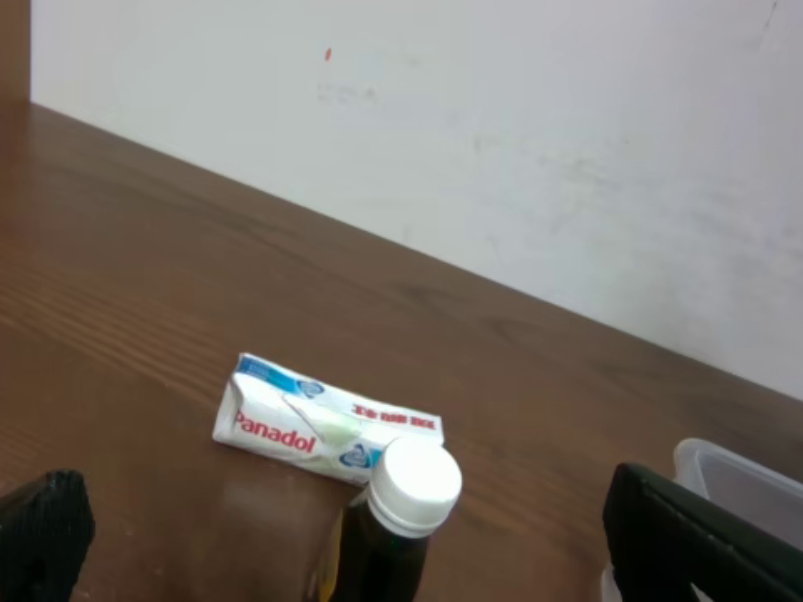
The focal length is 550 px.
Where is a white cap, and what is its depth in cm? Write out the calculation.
Position in the image: (398, 509)
Edges: (391, 532), (436, 442)
Size in the image = sqrt((436 - 391)^2 + (532 - 442)^2) = 101 px
Actual size: about 3.5 cm
Distance from the camera = focal length * actual size / size in the image = 550 * 3.5 / 101 = 19.1 cm
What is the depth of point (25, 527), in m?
0.077
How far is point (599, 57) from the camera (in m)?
0.499
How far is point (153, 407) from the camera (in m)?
0.327
